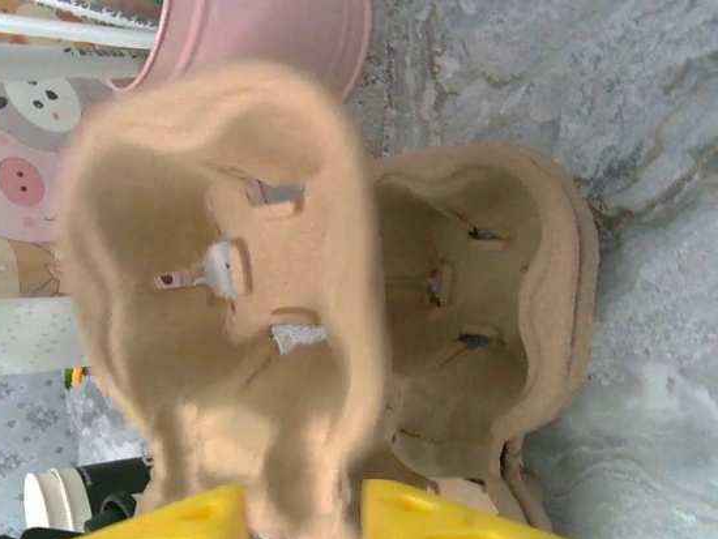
**Question:** Hey, is the hand aimed at the pink cup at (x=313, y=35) to within about 4 cm?
[1] No
[2] Yes
**Answer:** [1] No

**Question:** how far forward must the claw go to be level with the pink cup
[1] 5 cm
[2] 22 cm
[3] 45 cm
[4] 10 cm
**Answer:** [2] 22 cm

